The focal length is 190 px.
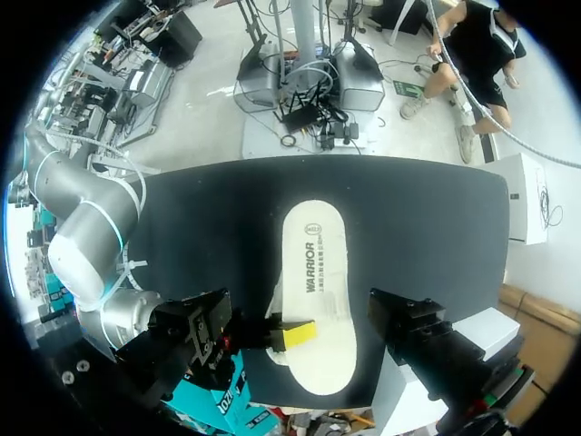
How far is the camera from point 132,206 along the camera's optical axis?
1.334ft

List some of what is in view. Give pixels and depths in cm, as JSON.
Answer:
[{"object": "insole", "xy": [319, 281], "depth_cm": 18.9}]

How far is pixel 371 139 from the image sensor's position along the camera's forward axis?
0.93 metres

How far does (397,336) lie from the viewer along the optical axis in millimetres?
64

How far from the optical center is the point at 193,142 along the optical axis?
111.7 centimetres

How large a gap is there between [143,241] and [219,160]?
0.82 m

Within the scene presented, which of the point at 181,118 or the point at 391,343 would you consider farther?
the point at 181,118

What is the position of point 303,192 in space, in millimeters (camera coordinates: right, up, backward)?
(13, 60, -349)

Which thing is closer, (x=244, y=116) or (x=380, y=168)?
(x=380, y=168)

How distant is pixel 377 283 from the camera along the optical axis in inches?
13.40

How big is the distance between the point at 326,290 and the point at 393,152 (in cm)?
111.1

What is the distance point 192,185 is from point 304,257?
12.80 inches

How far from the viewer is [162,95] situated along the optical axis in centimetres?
113.4

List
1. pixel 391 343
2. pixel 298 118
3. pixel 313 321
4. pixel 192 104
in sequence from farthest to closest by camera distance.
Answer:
pixel 192 104 → pixel 298 118 → pixel 313 321 → pixel 391 343

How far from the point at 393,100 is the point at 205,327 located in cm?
147.5

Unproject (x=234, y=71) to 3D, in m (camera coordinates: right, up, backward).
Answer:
(-0.481, 1.190, -1.077)

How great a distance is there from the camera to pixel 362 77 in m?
0.72

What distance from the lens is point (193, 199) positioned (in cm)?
37.7
